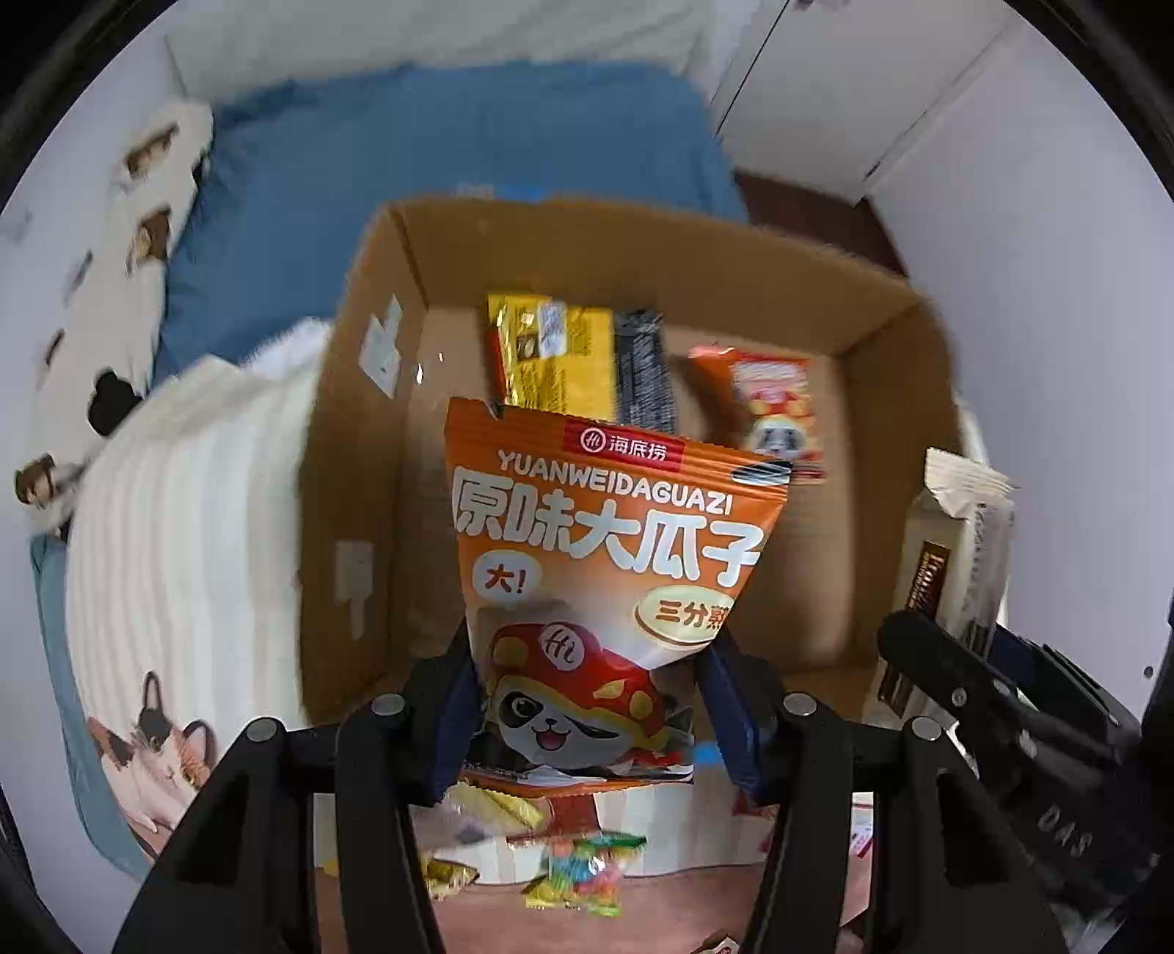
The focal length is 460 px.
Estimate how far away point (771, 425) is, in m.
0.261
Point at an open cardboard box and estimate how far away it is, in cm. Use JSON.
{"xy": [367, 453], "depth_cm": 21.1}
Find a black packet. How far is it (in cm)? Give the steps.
Location: (646, 366)
Endpoints: (617, 374), (669, 371)
Size in the image = sqrt((669 - 617)^2 + (374 - 371)^2) = 52 px
Real size ≈ 3.2 cm
Distance = focal length * real size / size in the image = 460 * 3.2 / 52 = 28.3 cm
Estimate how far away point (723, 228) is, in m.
0.197
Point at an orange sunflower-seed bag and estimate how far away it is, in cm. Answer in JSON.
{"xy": [602, 557], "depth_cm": 8.7}
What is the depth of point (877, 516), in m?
0.270
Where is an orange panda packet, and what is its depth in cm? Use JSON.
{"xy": [778, 403], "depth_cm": 26.4}
